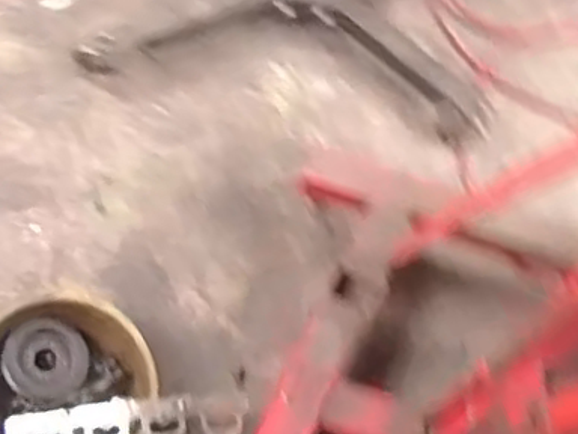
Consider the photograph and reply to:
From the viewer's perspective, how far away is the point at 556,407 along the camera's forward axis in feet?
3.447

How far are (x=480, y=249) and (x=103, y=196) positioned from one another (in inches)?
28.06

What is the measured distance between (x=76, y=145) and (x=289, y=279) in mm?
484

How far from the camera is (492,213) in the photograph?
5.798 feet

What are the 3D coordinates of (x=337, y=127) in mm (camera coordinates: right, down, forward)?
(96, -181, 1847)

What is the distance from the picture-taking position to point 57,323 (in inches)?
58.43

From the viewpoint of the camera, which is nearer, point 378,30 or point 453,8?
point 378,30

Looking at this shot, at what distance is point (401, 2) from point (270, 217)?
24.34 inches

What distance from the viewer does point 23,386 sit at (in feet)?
4.841

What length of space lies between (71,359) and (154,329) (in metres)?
0.171

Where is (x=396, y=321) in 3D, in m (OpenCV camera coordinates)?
(0.202, 0.200, 1.742)

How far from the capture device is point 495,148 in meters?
1.921

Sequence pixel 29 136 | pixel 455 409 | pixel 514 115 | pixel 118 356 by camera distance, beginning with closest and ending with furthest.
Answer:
pixel 455 409 < pixel 118 356 < pixel 29 136 < pixel 514 115

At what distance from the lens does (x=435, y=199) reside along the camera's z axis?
1.564 m

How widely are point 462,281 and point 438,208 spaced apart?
0.228 metres

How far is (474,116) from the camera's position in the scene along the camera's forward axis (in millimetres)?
1767

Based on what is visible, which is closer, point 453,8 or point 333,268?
point 333,268

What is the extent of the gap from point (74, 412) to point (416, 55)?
0.928 meters

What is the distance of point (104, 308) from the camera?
148.8 cm

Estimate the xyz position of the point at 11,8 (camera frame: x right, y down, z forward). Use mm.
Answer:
(-566, -426, 1795)

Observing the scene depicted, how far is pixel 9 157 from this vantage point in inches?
64.33

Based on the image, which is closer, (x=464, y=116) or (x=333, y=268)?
(x=333, y=268)

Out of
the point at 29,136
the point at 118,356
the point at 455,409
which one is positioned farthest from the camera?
the point at 29,136
